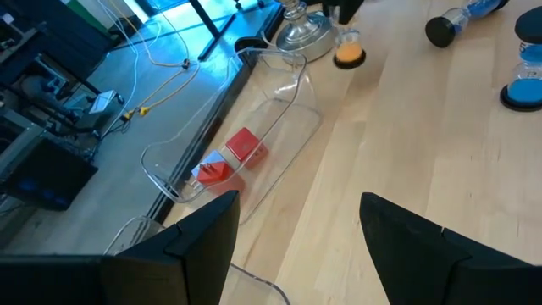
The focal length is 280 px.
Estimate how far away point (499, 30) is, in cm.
38.2
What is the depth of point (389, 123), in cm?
37.8
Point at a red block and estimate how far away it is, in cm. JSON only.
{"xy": [243, 142], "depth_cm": 44.6}
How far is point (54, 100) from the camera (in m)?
2.882
